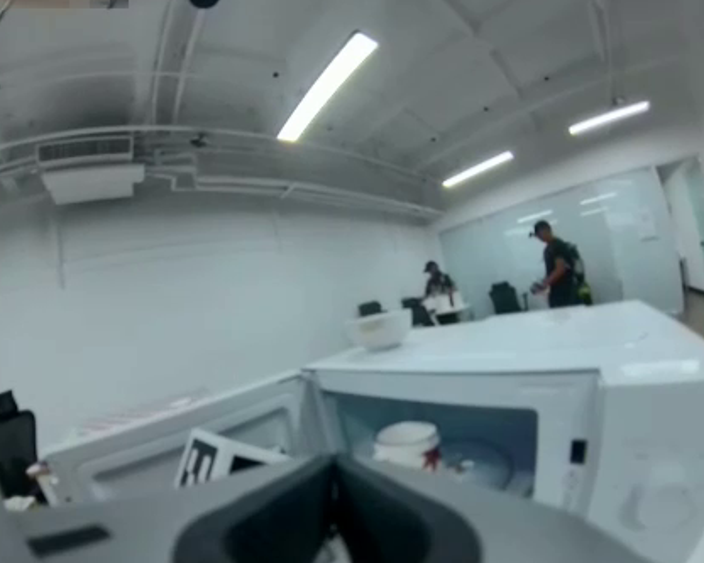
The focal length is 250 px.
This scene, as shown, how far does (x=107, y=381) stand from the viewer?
69.93 inches

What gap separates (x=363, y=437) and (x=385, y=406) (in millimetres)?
85

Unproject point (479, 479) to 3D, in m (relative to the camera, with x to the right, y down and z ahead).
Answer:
(0.192, 0.274, 0.278)

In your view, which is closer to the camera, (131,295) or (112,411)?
(112,411)

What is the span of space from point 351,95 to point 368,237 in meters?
2.241

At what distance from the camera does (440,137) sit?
4.472 meters

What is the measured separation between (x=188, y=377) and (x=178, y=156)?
7.871 feet

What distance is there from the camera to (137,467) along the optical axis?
0.585 ft

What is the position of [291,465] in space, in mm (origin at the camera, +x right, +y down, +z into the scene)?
(-22, 69, 78)

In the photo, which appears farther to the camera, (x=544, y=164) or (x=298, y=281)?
(x=544, y=164)

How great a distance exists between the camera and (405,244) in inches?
204.93

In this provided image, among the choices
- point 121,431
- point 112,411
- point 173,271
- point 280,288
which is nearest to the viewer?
point 121,431

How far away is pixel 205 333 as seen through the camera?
100.28 inches

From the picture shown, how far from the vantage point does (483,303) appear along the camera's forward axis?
5011 mm

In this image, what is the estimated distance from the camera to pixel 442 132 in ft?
14.085

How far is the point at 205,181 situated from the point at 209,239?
705mm

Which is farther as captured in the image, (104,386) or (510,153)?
(510,153)

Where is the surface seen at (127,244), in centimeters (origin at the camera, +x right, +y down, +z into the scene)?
(-248.8, -53.1, 230.4)

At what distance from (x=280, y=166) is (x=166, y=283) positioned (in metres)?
2.137

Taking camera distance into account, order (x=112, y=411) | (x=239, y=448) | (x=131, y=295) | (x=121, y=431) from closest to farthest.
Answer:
(x=239, y=448)
(x=121, y=431)
(x=112, y=411)
(x=131, y=295)

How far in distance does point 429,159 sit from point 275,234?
3.309 metres

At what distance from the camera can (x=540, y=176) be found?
13.708 feet

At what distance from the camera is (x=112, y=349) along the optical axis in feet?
6.273
